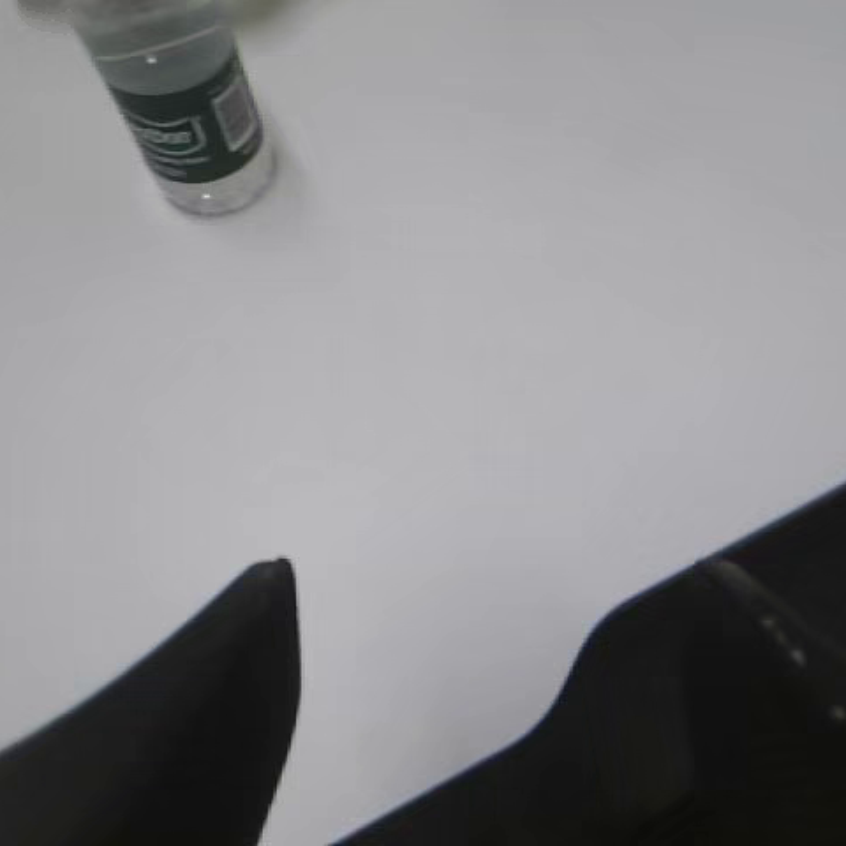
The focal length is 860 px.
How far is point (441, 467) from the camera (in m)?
0.355
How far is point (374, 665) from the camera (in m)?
0.316
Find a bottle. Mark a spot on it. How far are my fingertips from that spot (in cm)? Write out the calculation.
Where the fingertips would meet: at (488, 646), depth ≈ 12.0 cm
Bottle: at (164, 53), depth ≈ 34.4 cm
Forward = object depth - fingertip depth = 34.4 - 12.0 = 22.4 cm
Right of the fingertips ≈ -12.3 cm
Down from the fingertips ≈ -16.8 cm
Distance = sqrt(forward^2 + right^2 + down^2) = sqrt(22.4^2 + (-12.3)^2 + (-16.8)^2) = 30.6 cm
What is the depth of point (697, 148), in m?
0.440
